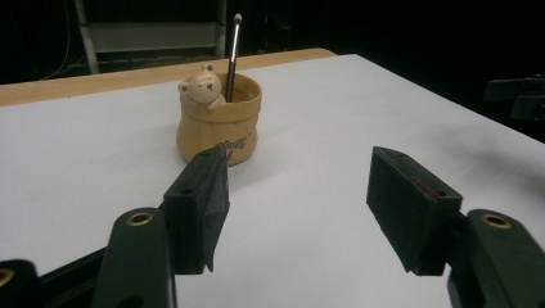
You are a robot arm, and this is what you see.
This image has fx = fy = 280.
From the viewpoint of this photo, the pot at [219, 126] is 26cm away.
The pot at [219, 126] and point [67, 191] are 14cm apart.
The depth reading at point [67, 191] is 24cm.
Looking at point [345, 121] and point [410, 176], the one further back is point [345, 121].
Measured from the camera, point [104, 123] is 32cm away.
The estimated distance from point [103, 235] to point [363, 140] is 32cm.
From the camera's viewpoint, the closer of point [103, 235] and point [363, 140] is point [103, 235].
